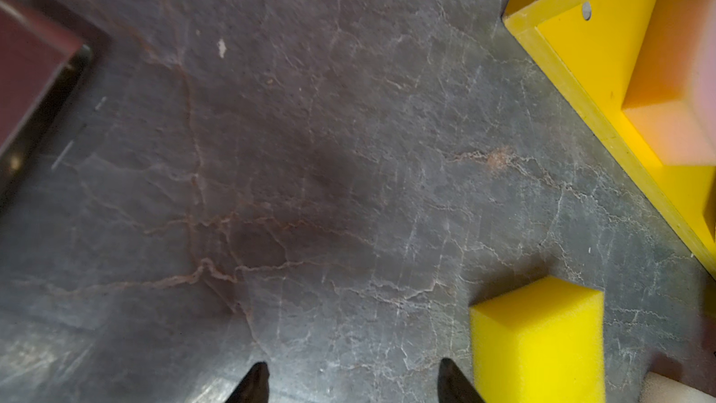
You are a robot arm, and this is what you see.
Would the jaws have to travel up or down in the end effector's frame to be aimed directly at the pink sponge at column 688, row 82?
up

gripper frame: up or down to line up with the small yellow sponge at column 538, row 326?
down

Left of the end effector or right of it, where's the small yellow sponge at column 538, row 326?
right

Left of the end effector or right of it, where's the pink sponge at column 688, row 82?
right

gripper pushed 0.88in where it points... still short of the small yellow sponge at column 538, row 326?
yes

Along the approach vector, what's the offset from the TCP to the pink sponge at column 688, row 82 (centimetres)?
12.0cm

